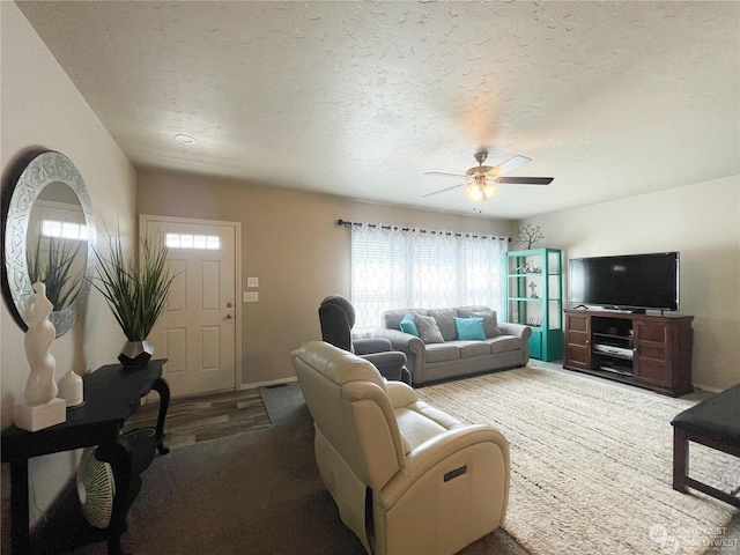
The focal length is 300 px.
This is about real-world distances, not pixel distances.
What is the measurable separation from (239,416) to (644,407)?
13.5 feet

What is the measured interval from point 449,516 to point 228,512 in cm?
126

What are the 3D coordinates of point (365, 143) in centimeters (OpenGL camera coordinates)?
(-4, 118, -270)

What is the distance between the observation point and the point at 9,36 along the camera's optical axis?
132 cm

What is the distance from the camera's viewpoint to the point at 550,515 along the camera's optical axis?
1.71 m

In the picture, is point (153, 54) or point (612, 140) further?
point (612, 140)

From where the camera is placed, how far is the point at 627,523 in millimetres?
1646

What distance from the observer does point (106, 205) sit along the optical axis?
2438mm

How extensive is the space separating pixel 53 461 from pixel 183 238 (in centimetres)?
236

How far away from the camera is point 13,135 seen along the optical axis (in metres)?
1.35

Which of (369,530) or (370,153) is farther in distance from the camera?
(370,153)

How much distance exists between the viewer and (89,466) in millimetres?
1576

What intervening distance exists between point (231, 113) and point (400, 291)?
10.8 feet

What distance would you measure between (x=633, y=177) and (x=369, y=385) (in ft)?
13.7

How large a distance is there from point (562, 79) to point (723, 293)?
145 inches

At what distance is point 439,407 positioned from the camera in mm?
3164

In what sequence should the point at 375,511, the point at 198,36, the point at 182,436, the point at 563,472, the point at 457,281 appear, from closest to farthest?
the point at 375,511
the point at 198,36
the point at 563,472
the point at 182,436
the point at 457,281

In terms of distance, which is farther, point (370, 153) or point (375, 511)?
point (370, 153)

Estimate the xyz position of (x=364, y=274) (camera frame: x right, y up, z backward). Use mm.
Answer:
(-77, 43, -4523)

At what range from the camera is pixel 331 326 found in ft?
9.78

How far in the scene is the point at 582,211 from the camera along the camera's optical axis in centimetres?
494

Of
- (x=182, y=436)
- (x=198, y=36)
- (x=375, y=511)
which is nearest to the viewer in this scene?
(x=375, y=511)

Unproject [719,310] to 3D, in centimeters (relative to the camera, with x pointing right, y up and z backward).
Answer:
(410, -39, -357)
